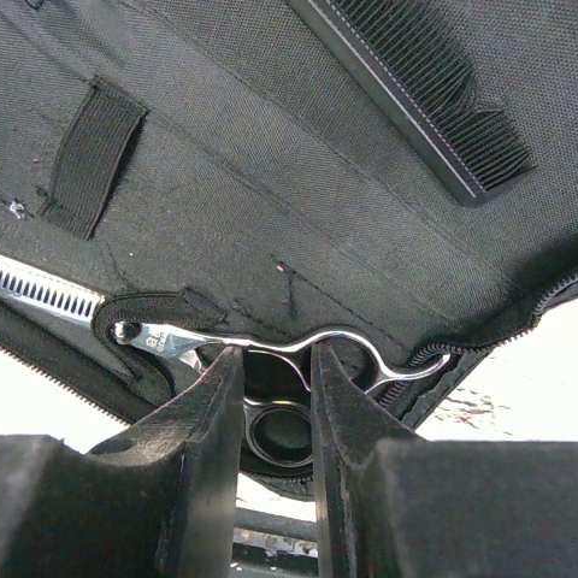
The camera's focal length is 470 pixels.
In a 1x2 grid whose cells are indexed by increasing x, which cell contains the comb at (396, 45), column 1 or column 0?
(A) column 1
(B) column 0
A
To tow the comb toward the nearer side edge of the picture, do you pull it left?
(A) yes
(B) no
B
